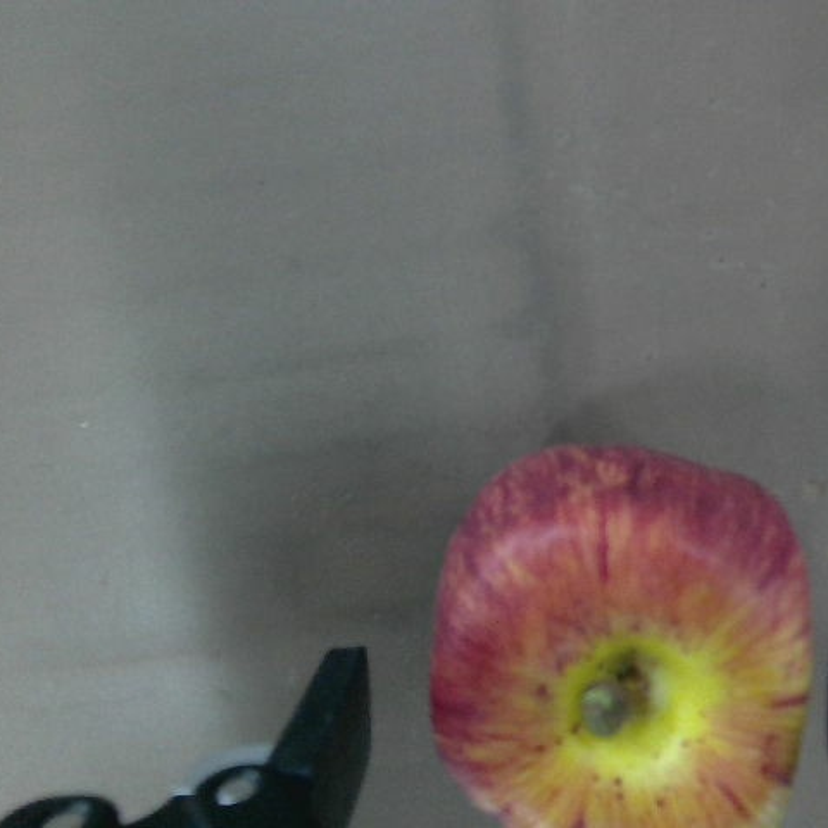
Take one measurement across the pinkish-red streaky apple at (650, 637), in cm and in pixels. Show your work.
Physical span ≈ 5.4 cm
Endpoints: (435, 637), (809, 637)
Span in the image = 809 - 435 = 374 px
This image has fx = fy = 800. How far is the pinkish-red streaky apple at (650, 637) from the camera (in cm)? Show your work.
Distance from the camera = focal length * physical span / span in the image = 800 * 5.4 / 374 = 11.6 cm
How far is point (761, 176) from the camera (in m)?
0.16
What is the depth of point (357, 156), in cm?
16.7
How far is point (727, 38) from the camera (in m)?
0.16
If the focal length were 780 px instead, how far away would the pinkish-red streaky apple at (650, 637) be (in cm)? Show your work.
Distance from the camera = focal length * physical span / span in the image = 780 * 5.4 / 374 = 11.3 cm
